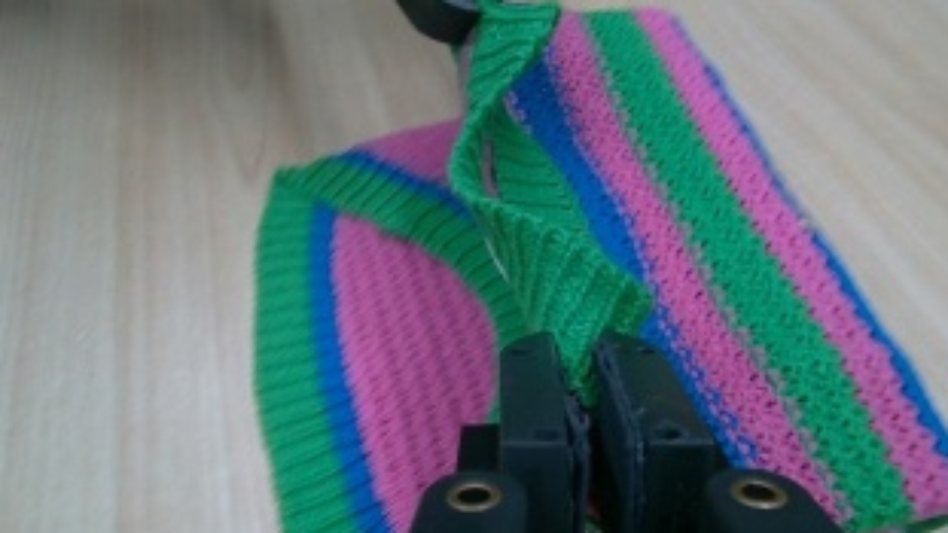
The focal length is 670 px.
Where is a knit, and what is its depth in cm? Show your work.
Pixel: (583, 211)
Edges: (258, 316), (834, 254)
Apparent size = √((834 - 258)² + (316 - 254)²) = 579 px
Physical size ≈ 15.9 cm
Distance = focal length × physical size / apparent size = 670 × 15.9 / 579 = 18.4 cm
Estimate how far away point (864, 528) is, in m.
0.137
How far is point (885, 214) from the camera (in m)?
0.207
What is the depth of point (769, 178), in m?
0.190
